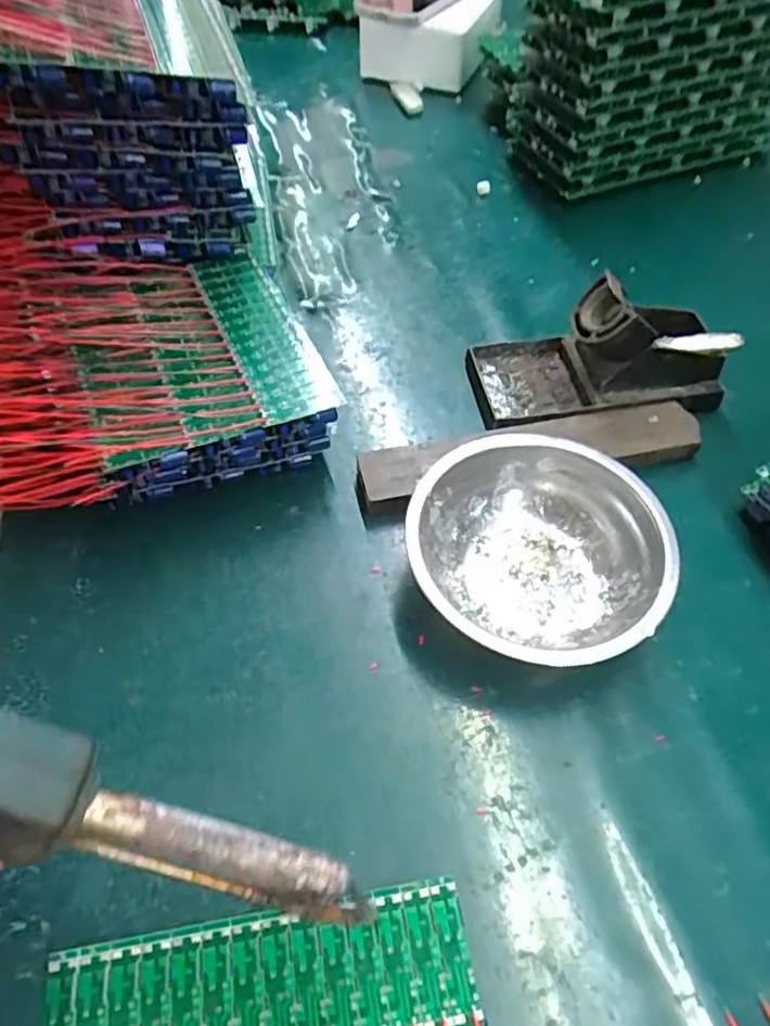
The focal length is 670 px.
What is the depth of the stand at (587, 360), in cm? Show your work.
Edges: (465, 360), (742, 339)
True size ≈ 17.3 cm
Apparent size = √((742 − 465)² + (360 − 339)²) = 278 px
Distance from the camera = focal length × true size / apparent size = 670 × 17.3 / 278 = 41.7 cm
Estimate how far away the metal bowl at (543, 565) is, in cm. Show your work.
Edges: (406, 550), (679, 550)
True size ≈ 13.9 cm
Apparent size = 679 − 406 = 273 px
Distance from the camera = focal length × true size / apparent size = 670 × 13.9 / 273 = 34.1 cm
